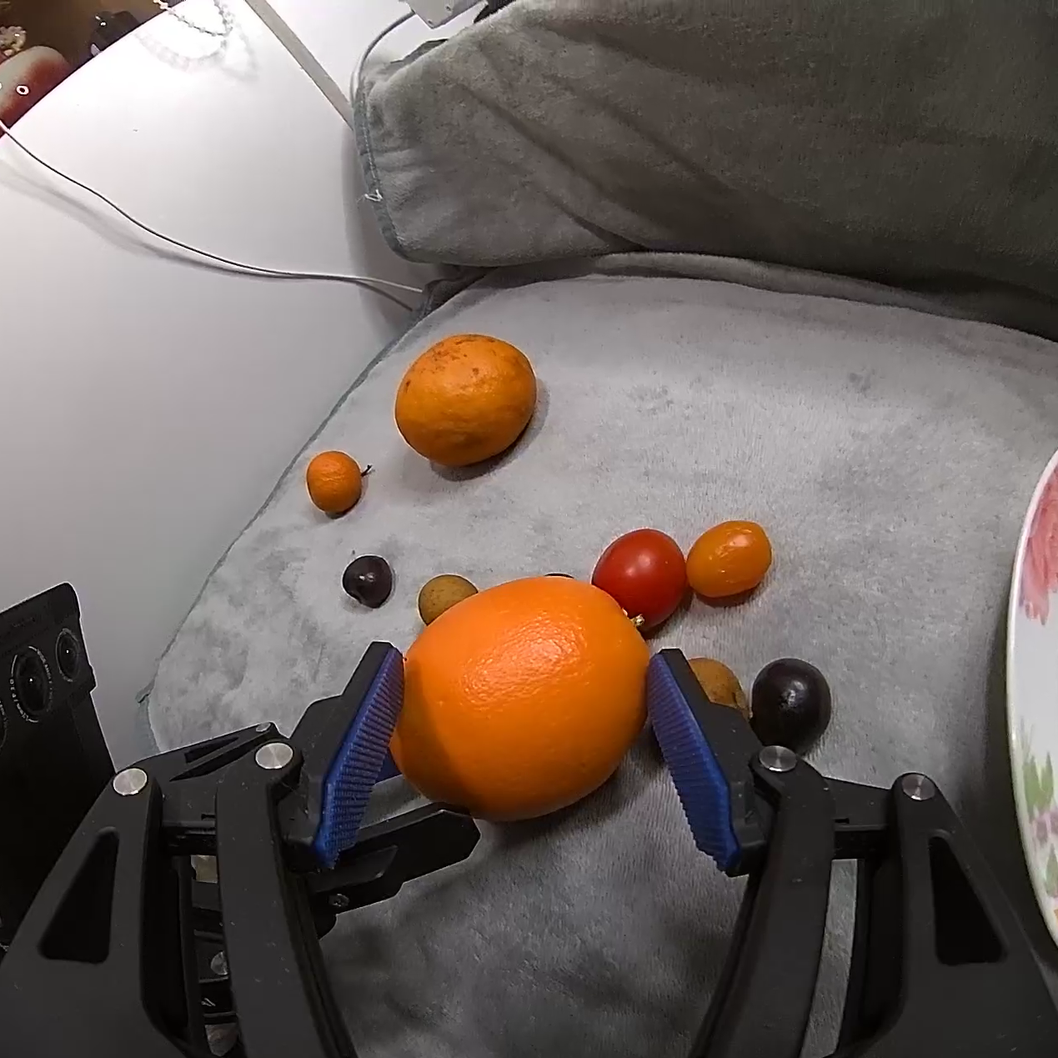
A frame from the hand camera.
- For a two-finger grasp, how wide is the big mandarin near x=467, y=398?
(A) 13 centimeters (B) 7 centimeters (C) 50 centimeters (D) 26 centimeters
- (B) 7 centimeters
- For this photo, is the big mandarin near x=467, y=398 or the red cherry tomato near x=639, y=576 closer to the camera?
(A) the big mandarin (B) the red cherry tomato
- (B) the red cherry tomato
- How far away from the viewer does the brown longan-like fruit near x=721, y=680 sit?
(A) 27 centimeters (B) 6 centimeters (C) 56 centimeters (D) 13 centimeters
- (D) 13 centimeters
